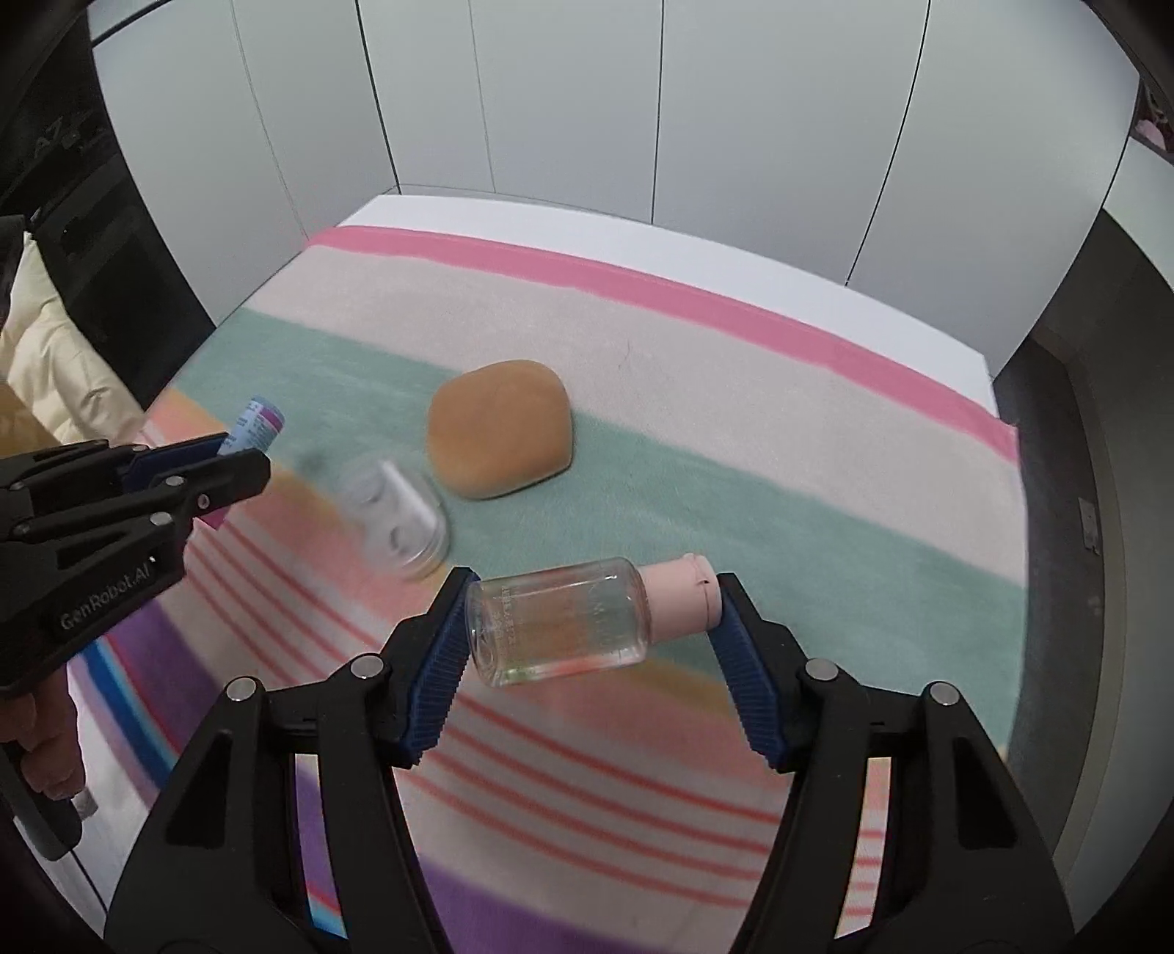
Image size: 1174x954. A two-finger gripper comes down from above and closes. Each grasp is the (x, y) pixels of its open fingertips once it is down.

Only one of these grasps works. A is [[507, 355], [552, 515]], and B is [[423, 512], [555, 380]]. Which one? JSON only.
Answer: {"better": "A", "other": "blocked"}

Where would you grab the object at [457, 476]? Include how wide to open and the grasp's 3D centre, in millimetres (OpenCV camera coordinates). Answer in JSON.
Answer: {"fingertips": [[423, 406], [578, 484]], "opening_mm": 84, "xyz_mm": [-41, -8, 189]}

